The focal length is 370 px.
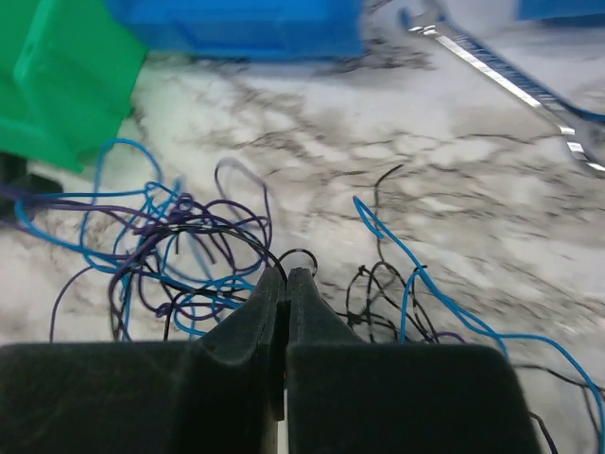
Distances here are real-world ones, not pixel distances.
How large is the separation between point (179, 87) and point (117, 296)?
0.15 m

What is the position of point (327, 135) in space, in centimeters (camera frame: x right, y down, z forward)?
(1.4, -5.8, 23.0)

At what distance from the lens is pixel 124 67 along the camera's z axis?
0.873 feet

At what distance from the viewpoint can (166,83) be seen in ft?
0.90

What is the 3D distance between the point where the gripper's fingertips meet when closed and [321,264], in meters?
0.07

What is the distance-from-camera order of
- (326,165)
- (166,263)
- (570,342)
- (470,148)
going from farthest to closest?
(166,263)
(326,165)
(470,148)
(570,342)

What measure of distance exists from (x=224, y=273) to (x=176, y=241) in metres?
0.04

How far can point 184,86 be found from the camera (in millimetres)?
269

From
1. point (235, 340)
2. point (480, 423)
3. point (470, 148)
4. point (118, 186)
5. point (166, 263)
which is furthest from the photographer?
point (118, 186)

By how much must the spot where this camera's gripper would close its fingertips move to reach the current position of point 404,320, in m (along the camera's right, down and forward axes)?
(0.059, 0.029, 0.049)

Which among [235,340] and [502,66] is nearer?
[235,340]

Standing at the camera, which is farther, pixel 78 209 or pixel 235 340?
pixel 78 209

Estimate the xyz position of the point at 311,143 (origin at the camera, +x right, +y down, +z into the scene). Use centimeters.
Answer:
(0.4, -5.4, 23.3)

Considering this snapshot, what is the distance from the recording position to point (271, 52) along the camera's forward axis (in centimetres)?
22.3

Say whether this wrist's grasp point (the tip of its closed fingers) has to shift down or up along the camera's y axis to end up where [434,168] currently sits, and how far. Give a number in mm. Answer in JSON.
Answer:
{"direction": "up", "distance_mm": 54}

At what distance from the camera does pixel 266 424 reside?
0.07 meters

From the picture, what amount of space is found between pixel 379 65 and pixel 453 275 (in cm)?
13.4

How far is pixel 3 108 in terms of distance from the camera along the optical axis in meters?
0.29

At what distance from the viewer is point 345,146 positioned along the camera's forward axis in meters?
0.23

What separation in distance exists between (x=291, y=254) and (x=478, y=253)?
10.4 cm

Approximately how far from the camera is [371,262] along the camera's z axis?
0.687 ft

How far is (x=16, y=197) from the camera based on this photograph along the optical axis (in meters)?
0.27

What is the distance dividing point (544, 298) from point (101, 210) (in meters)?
0.29

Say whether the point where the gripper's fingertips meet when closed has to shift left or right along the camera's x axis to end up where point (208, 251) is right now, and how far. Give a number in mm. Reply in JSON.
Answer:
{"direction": "left", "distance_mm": 56}

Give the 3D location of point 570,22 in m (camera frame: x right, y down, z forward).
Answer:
(0.145, -0.113, 0.201)

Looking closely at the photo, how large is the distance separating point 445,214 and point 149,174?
20.0 centimetres

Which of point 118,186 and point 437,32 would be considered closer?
point 437,32
